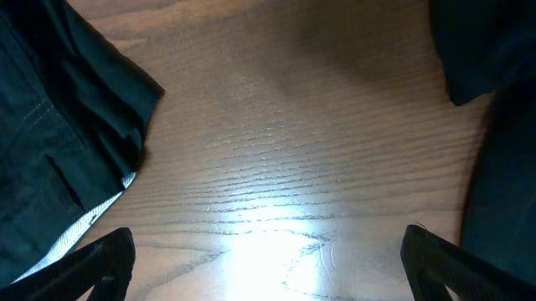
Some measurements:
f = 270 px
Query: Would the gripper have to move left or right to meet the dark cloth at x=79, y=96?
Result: With respect to the fingers, the dark cloth at x=79, y=96 is located on the left.
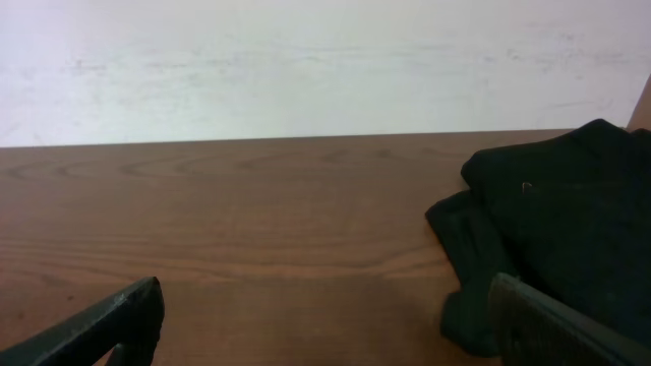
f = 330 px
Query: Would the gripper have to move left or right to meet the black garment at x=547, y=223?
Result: With respect to the fingers, the black garment at x=547, y=223 is located on the right.
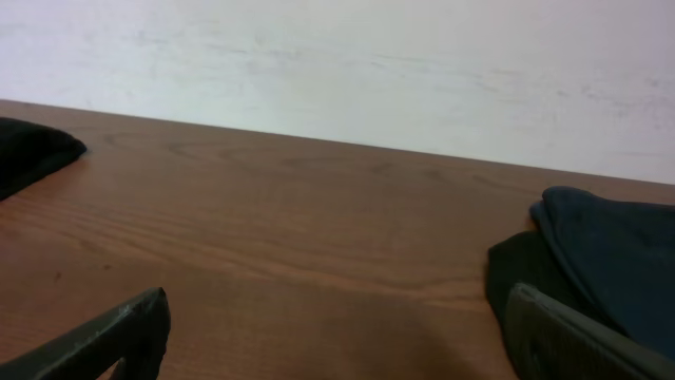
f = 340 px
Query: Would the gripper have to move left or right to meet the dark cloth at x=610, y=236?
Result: With respect to the fingers, the dark cloth at x=610, y=236 is located on the right.
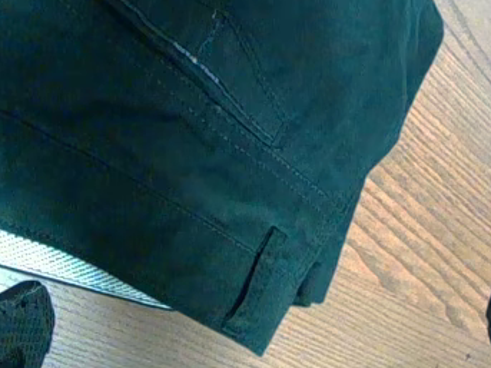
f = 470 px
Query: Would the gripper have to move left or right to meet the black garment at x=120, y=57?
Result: With respect to the fingers, the black garment at x=120, y=57 is located on the left.
